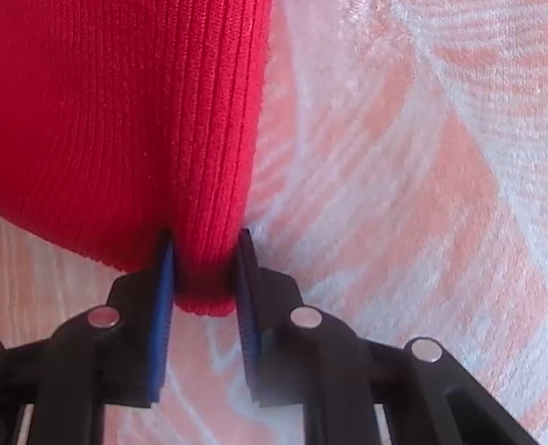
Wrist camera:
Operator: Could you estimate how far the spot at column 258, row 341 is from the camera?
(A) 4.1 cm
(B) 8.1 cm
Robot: (B) 8.1 cm
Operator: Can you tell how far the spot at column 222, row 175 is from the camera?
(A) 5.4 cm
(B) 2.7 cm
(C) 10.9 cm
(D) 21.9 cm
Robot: (C) 10.9 cm
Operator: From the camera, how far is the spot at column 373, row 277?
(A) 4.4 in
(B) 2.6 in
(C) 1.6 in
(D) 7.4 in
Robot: (A) 4.4 in
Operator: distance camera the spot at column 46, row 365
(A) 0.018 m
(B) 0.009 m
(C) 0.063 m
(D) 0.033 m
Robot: (C) 0.063 m
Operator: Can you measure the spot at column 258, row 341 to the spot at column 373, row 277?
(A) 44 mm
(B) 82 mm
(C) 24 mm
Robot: (A) 44 mm
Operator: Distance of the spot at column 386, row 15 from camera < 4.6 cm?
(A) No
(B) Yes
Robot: (A) No
